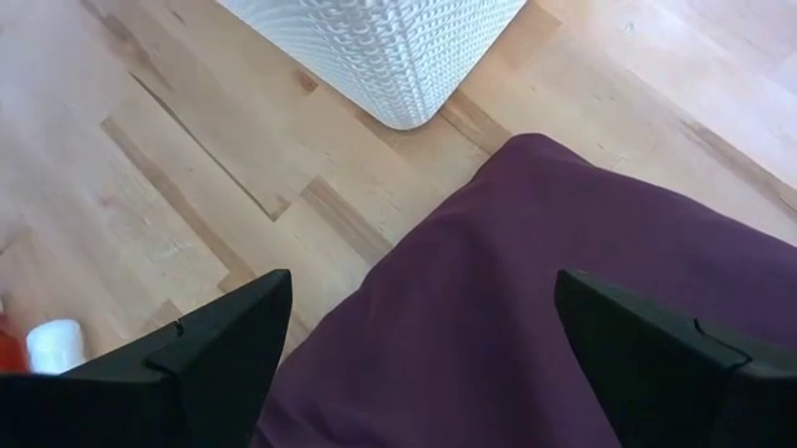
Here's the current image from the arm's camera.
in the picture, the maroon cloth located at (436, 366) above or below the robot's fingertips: below
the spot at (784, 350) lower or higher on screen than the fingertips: lower
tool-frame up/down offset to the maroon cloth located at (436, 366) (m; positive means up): -0.08
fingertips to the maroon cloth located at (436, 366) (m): 0.11
